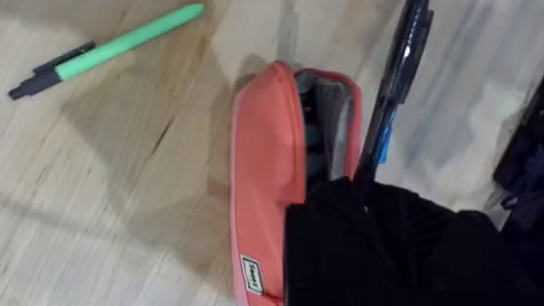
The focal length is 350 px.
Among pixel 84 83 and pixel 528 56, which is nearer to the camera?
pixel 84 83

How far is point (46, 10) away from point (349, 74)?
0.25 meters

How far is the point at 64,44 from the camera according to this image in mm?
247

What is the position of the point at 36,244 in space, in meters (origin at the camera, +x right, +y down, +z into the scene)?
(-0.174, 0.068, 0.261)

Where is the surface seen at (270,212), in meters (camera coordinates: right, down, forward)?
(-0.001, 0.044, 0.254)

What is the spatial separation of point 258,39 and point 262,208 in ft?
0.46

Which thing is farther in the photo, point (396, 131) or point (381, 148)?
point (396, 131)

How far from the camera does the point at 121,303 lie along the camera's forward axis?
0.958 ft

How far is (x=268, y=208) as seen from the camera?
0.832 feet

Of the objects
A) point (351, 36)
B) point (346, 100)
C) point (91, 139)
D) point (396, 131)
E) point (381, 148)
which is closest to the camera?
point (381, 148)

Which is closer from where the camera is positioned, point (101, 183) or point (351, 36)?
point (101, 183)

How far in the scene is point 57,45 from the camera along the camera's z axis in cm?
24.5

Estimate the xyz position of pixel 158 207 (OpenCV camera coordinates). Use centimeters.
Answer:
(-9.3, 4.5, 29.0)

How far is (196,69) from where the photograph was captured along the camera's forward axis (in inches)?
11.13

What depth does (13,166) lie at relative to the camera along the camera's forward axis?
24.7cm

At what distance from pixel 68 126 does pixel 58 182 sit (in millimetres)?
42

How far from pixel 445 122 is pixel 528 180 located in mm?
163

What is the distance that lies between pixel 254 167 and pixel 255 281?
0.337 feet

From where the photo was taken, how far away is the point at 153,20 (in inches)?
10.25

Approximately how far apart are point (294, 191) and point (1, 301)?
0.760 feet

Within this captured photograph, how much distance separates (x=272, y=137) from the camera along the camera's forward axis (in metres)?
0.24

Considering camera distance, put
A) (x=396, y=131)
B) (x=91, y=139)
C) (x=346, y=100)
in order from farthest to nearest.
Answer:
(x=396, y=131)
(x=91, y=139)
(x=346, y=100)

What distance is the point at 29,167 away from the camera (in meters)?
0.25
